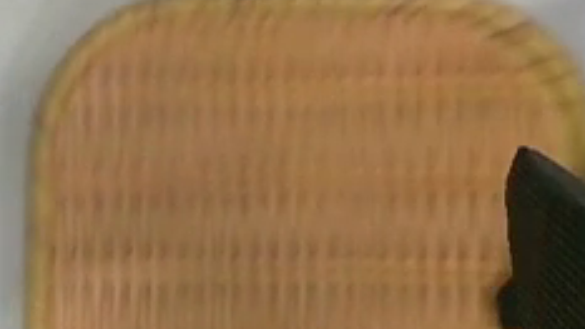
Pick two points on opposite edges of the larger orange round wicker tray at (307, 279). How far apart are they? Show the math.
Real size: about 15.8 cm
Edge pixels: (31, 262), (492, 291)
Apparent size = sqrt((492 - 31)^2 + (291 - 262)^2) = 462 px
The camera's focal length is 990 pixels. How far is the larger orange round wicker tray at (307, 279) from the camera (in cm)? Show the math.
Depth = focal length * real size / apparent size = 990 * 15.8 / 462 = 33.9 cm
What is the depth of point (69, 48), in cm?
37.2
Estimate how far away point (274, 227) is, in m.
0.34
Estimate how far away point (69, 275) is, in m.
0.35
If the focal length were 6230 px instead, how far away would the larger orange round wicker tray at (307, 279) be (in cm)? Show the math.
Depth = focal length * real size / apparent size = 6230 * 15.8 / 462 = 213.1 cm
